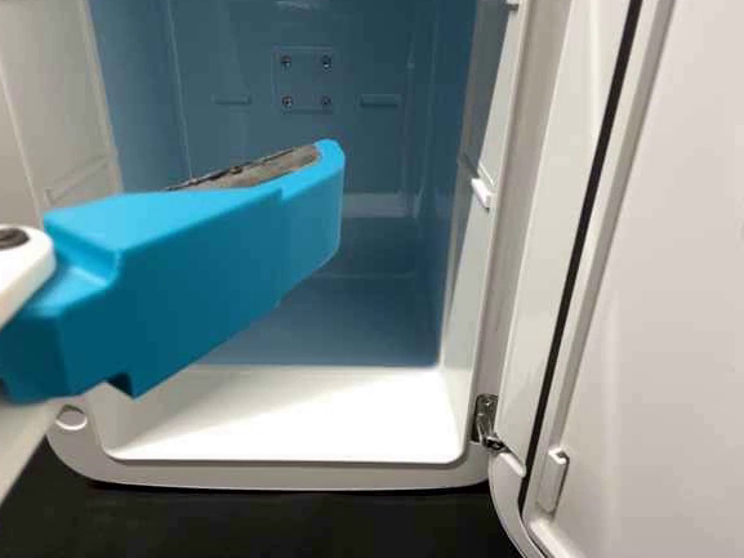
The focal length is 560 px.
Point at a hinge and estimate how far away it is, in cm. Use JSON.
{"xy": [484, 434], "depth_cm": 30.3}
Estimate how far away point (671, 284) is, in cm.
19.5
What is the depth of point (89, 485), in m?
0.34
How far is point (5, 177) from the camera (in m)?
0.25
